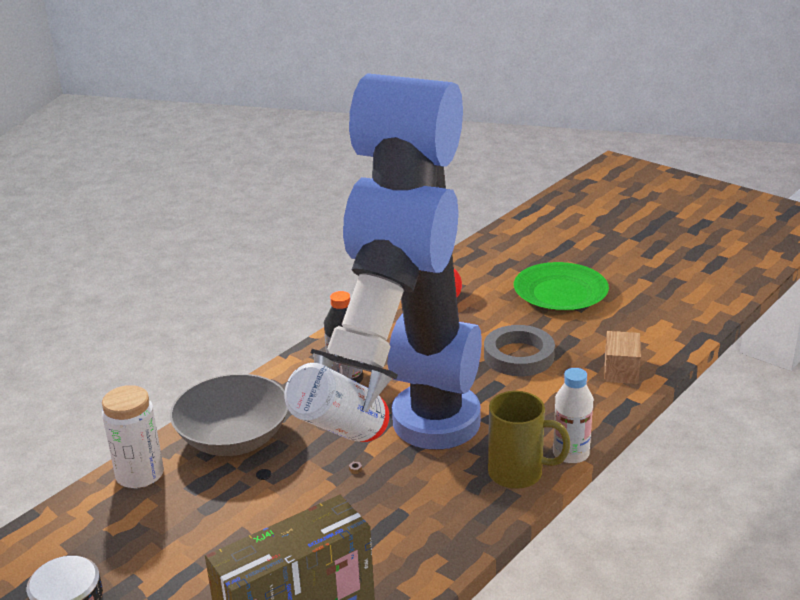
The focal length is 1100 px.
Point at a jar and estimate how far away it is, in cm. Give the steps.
Pixel: (132, 436)
Endpoints: (122, 386), (142, 487)
Span in pixels = √((142 − 122)² + (487 − 386)²) = 103 px
Actual span ≈ 14.3 cm
Distance = focal length × actual span ÷ span in pixels = 1100 × 14.3 ÷ 103 = 152.7 cm
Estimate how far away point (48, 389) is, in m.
3.16
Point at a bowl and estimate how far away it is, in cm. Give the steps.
Pixel: (229, 413)
Endpoints: (170, 415), (285, 415)
Span in pixels = 285 − 170 = 115 px
Actual span ≈ 16.4 cm
Distance = focal length × actual span ÷ span in pixels = 1100 × 16.4 ÷ 115 = 156.9 cm
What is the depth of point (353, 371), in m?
1.69
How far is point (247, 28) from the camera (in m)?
4.85
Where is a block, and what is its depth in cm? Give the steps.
Pixel: (622, 357)
Endpoints: (623, 332), (623, 382)
Span in pixels = 382 − 332 = 50 px
Actual span ≈ 8.0 cm
Distance = focal length × actual span ÷ span in pixels = 1100 × 8.0 ÷ 50 = 176.0 cm
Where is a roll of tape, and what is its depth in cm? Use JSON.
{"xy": [519, 363], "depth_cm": 169.9}
